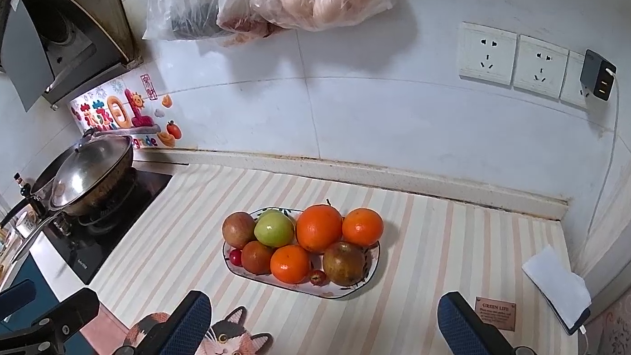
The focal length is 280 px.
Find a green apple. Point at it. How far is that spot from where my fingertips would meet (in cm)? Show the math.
Where the fingertips would meet: pixel (325, 291), depth ≈ 12.9 cm
Green apple: pixel (273, 228), depth ≈ 42.0 cm
Forward = object depth − fingertip depth = 42.0 − 12.9 = 29.1 cm
Right of the fingertips ≈ -7.6 cm
Down from the fingertips ≈ -1.5 cm
Total distance = √(forward² + right² + down²) = √(29.1² + (-7.6)² + (-1.5)²) = 30.1 cm
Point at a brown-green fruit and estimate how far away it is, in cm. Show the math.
Pixel: (344, 259)
Edges: (344, 241), (344, 286)
Size in pixels = 286 − 241 = 45 px
Physical size ≈ 6.5 cm
Depth = focal length × physical size ÷ size in pixels = 280 × 6.5 ÷ 45 = 40.4 cm
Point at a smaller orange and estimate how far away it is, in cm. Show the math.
Pixel: (361, 224)
Edges: (343, 219), (382, 234)
Size in pixels = √((382 − 343)² + (234 − 219)²) = 42 px
Physical size ≈ 6.3 cm
Depth = focal length × physical size ÷ size in pixels = 280 × 6.3 ÷ 42 = 42.0 cm
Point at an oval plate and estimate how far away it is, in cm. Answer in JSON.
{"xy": [329, 291], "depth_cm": 40.8}
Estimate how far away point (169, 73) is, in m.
0.54
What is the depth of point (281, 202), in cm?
58.0
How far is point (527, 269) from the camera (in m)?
0.37
